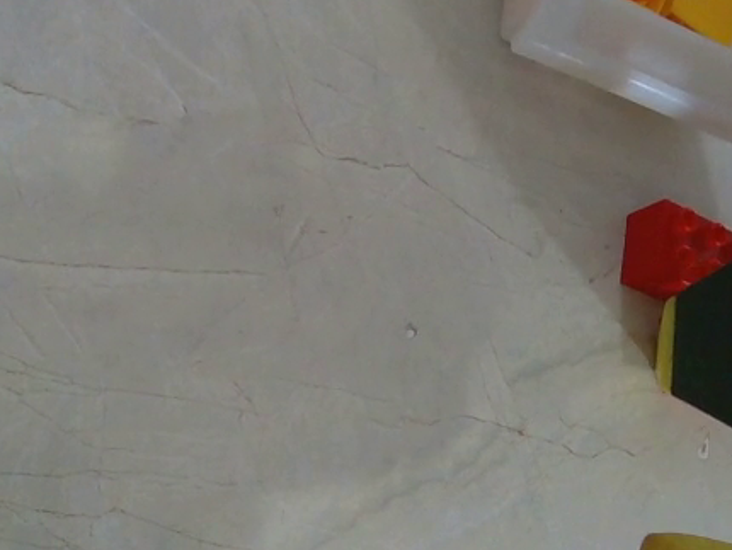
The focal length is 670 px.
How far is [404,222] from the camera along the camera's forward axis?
24.2 cm

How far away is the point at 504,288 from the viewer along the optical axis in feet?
0.834

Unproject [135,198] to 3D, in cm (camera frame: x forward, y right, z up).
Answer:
(20.1, -7.1, 2.4)

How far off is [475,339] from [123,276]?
123mm

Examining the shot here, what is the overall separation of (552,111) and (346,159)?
100mm

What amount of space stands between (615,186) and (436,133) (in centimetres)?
8.5

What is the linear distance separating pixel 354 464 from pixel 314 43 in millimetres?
148

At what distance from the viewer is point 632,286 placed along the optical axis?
28.0 cm

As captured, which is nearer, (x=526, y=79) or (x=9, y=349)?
(x=9, y=349)

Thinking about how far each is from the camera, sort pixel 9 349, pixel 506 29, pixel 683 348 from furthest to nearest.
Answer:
pixel 506 29 > pixel 683 348 > pixel 9 349

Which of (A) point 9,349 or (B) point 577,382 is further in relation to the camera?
(B) point 577,382

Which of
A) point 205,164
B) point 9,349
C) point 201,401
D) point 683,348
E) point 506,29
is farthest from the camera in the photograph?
point 506,29

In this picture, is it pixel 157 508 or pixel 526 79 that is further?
pixel 526 79

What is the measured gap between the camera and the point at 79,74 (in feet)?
0.667

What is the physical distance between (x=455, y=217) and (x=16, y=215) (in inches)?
5.89

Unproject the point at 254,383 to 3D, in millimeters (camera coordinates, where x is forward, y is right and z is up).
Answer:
(202, -34, -34)

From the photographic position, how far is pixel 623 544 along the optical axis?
0.813 feet

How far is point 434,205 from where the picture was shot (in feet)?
0.820

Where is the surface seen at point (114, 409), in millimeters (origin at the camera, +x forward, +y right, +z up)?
(182, -71, -38)

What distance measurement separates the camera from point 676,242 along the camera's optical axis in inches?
10.67

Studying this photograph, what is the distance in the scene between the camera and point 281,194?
22.3 centimetres

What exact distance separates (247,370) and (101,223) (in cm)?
6.2

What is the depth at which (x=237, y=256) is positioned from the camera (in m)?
0.211
